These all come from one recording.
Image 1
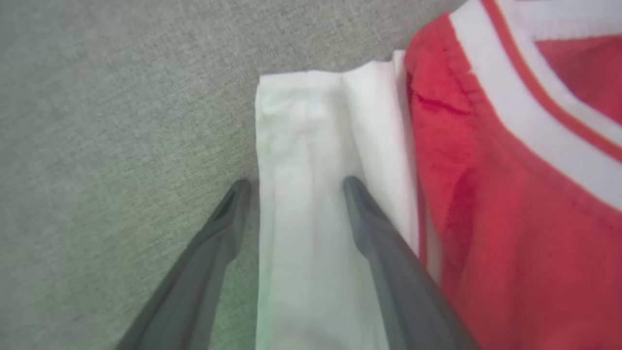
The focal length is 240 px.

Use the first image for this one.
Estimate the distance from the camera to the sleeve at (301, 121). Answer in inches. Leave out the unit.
4.0
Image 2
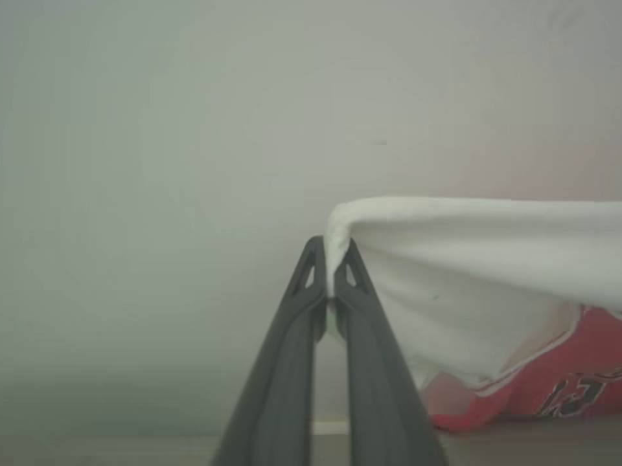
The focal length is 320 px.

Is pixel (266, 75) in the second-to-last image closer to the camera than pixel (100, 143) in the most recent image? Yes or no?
yes
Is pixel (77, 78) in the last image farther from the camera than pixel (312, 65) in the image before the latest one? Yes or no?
yes
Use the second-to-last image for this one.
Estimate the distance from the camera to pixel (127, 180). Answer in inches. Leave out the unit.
3.8
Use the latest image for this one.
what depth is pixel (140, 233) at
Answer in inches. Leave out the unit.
11.0
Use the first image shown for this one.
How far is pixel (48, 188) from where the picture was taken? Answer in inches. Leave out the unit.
3.7
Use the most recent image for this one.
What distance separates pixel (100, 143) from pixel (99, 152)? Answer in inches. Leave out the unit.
0.3
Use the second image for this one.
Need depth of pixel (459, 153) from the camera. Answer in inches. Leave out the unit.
8.9
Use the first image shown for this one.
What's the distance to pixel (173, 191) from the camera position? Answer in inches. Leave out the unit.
3.9
